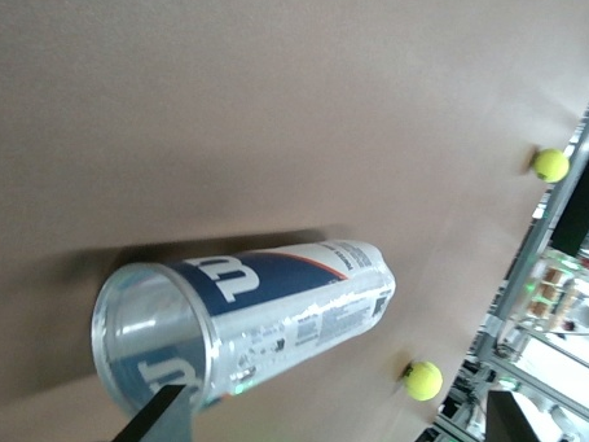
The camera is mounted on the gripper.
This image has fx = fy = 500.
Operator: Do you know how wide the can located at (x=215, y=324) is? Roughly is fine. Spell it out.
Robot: seven centimetres
